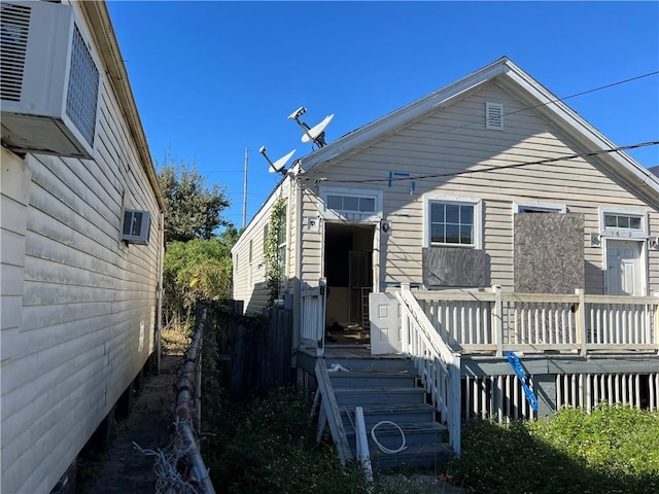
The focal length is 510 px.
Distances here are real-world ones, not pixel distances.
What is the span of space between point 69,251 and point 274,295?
18.9 feet

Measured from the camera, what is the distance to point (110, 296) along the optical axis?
21.2ft

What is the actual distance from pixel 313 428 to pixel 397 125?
5288mm

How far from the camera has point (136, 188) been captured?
8.85 metres

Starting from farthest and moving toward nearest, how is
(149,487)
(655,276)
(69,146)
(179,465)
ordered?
1. (655,276)
2. (149,487)
3. (69,146)
4. (179,465)

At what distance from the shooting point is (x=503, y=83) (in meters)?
9.76

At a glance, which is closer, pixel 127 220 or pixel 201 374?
pixel 201 374

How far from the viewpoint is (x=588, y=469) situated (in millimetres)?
5195

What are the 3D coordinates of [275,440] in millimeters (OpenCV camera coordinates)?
(-576, 2068, 5457)

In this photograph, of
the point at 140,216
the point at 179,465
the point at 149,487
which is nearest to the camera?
the point at 179,465

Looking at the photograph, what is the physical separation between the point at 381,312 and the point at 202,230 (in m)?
25.7

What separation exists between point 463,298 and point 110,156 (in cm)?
501

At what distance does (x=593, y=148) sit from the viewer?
33.0ft

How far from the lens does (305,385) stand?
795cm

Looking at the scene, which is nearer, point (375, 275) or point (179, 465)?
point (179, 465)

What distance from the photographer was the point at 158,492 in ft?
7.55

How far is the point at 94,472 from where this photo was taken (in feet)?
18.1

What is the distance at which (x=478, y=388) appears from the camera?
7.39m

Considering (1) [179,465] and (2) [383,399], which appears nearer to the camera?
(1) [179,465]

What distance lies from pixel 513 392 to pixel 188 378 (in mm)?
5711

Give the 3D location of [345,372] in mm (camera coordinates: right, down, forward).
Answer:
(209, 1640, 6715)

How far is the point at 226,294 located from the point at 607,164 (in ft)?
48.5

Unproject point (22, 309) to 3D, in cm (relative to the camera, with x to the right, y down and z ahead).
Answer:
(-189, 38, 315)
